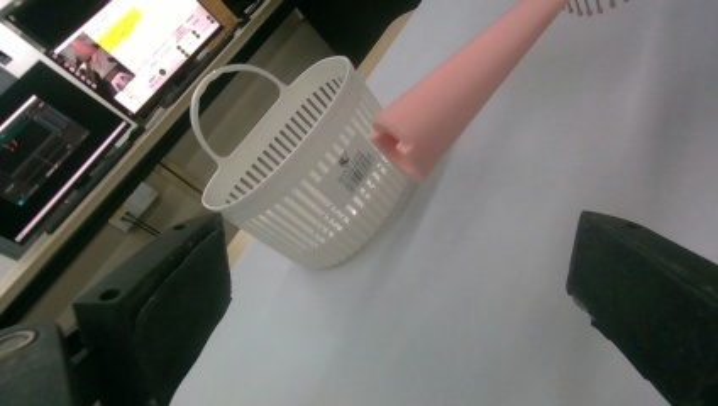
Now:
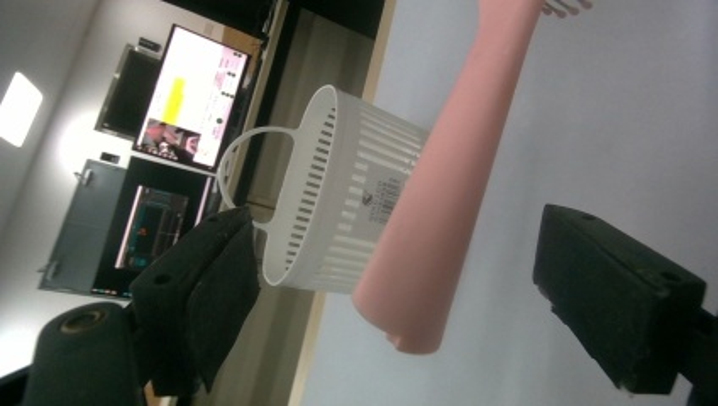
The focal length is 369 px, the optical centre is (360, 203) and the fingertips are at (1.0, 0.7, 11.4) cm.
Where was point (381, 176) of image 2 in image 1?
[361, 148]
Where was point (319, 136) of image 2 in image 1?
[308, 96]
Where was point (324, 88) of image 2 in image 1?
[333, 59]
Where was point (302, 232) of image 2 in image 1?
[258, 172]
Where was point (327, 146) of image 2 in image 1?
[317, 106]
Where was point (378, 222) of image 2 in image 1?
[344, 186]
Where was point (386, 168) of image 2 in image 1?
[367, 143]
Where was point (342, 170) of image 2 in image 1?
[333, 127]
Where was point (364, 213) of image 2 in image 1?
[336, 172]
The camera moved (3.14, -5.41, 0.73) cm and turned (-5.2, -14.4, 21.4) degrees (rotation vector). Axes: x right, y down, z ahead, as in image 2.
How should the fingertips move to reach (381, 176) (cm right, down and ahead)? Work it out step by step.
Same point in image 1: (361, 148)
Lens distortion: small
Corrected for the turn = (361, 148) rotated by (5.2, 14.4, -21.4) degrees = (427, 98)
Parallax in y = 98 - 176 = -78 px
Pixels from centre = 98 - 203 = -105 px
Depth = (focal length · move down - pixels from centre · move ahead) / parallax = (369 · (-5.41) - (-105) · 0.73) / (-78) = (-1996.29 - (-76.65)) / (-78) = -1919.64 / (-78) = 24.6 cm
Right of the camera = (x - centre x) · depth / focal length = (381 - 360) · 24.6 / 369 = 1.4 cm
Down from the camera = (y - centre y) · depth / focal length = (176 - 203) · 24.6 / 369 = -1.8 cm
From the fingertips = (right, down, depth) - fingertips = (1.4, -1.8, 24.6) - (1.0, 0.7, 11.4) = (0.4, -2.5, 13.2) cm
Between the fingers? no
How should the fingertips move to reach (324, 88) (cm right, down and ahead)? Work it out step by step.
Same point in image 1: (333, 59)
Lens distortion: small
Corrected for the turn = (333, 59) rotated by (5.2, 14.4, -21.4) degrees = (366, 24)
Parallax in y = 24 - 88 = -64 px
Pixels from centre = 24 - 203 = -179 px
Depth = (focal length · move down - pixels from centre · move ahead) / parallax = (369 · (-5.41) - (-179) · 0.73) / (-64) = (-1996.29 - (-130.67)) / (-64) = -1865.62 / (-64) = 29.2 cm
Right of the camera = (x - centre x) · depth / focal length = (324 - 360) · 29.2 / 369 = -2.8 cm
Down from the camera = (y - centre y) · depth / focal length = (88 - 203) · 29.2 / 369 = -9.1 cm
From the fingertips = (right, down, depth) - fingertips = (-2.8, -9.1, 29.2) - (1.0, 0.7, 11.4) = (-3.8, -9.8, 17.8) cm
Between the fingers? no
